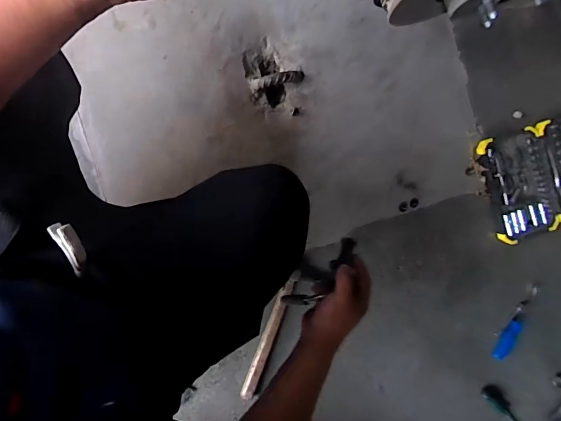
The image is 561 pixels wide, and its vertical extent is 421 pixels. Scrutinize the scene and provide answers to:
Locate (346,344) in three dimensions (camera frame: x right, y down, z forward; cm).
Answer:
(16.0, 32.8, 99.0)

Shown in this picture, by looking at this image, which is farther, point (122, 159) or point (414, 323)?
point (414, 323)

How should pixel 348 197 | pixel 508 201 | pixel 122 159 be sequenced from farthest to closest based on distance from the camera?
pixel 508 201
pixel 348 197
pixel 122 159

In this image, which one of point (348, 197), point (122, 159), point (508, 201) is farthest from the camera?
point (508, 201)

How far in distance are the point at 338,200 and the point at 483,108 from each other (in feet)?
1.41

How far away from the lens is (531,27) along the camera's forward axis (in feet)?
3.16

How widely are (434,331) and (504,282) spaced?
21.1 cm

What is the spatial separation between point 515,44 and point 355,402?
37.86 inches

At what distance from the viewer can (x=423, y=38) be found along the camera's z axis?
893 mm

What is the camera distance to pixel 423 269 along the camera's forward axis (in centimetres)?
96.1

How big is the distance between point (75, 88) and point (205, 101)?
13.40 inches

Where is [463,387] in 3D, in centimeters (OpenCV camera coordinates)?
(45.0, 43.5, 101.6)

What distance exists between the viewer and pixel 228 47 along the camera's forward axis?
83.0cm

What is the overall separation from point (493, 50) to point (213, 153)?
71.1cm

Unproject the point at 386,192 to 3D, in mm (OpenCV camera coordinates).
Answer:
(242, -43, 917)

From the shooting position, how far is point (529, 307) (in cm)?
102.6

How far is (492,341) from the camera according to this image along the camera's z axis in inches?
40.43

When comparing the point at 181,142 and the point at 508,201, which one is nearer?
the point at 181,142

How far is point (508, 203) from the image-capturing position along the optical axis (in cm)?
97.6

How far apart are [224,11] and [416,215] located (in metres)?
0.63

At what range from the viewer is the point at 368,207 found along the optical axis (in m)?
0.91

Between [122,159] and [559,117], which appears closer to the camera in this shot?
[122,159]

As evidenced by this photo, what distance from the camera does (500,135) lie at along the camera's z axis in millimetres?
957
